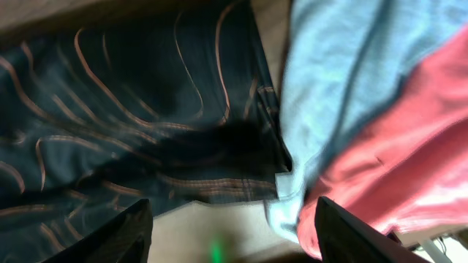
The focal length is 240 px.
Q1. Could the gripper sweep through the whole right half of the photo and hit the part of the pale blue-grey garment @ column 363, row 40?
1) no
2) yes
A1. 2

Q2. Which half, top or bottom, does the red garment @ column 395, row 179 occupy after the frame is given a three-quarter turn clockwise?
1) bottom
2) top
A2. 2

